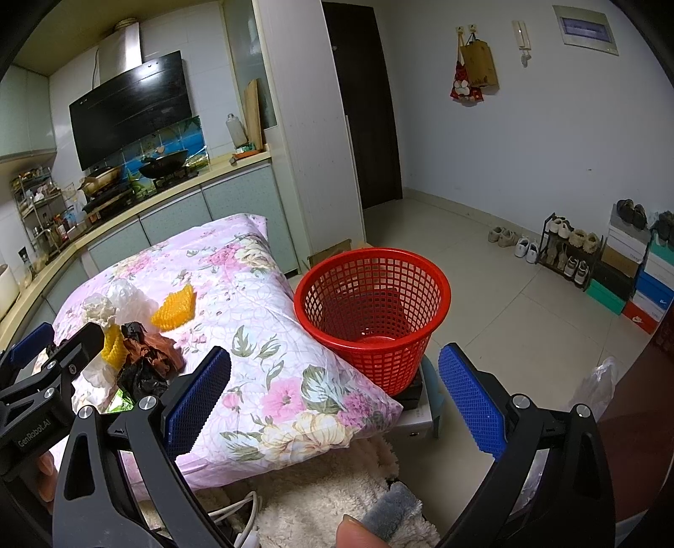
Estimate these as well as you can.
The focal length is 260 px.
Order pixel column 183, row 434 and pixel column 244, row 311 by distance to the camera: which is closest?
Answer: pixel column 183, row 434
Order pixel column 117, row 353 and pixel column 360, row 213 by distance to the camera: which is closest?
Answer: pixel column 117, row 353
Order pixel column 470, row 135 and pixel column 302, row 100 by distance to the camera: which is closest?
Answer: pixel column 302, row 100
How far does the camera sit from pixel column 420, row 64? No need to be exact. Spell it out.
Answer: one hundred forty-seven centimetres
